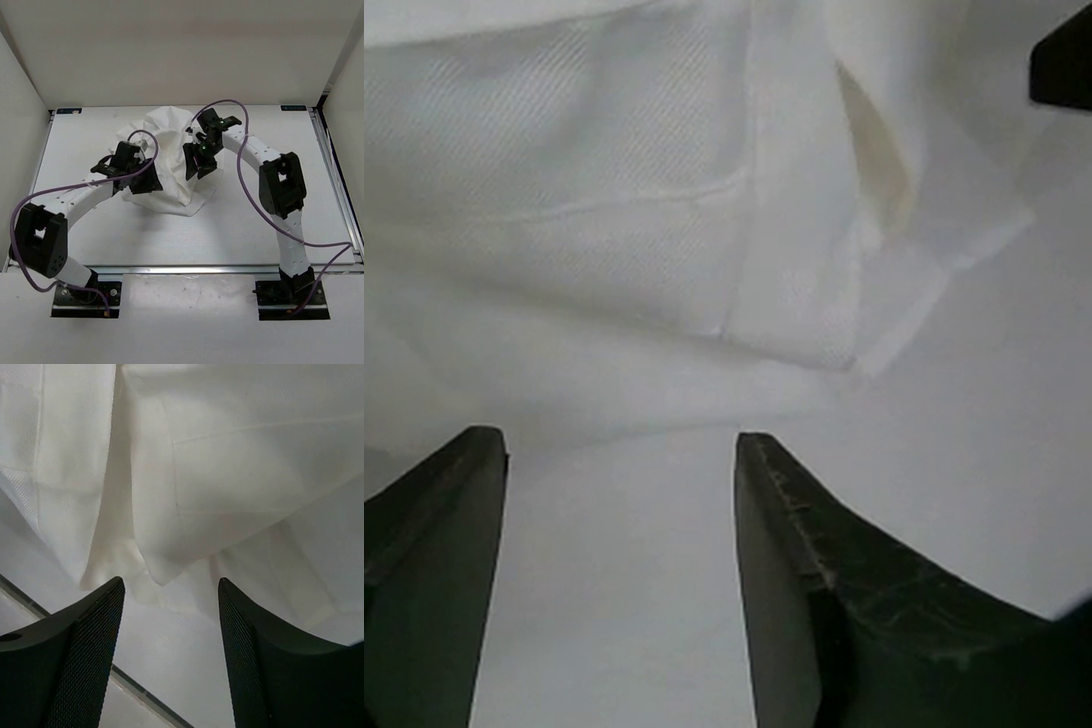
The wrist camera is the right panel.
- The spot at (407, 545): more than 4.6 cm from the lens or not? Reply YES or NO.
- YES
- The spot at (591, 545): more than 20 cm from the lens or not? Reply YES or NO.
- YES
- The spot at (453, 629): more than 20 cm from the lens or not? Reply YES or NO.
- NO
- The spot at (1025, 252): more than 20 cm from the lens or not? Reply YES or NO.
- YES
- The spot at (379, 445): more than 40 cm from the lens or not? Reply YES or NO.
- NO
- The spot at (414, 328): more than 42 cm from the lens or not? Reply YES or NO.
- NO
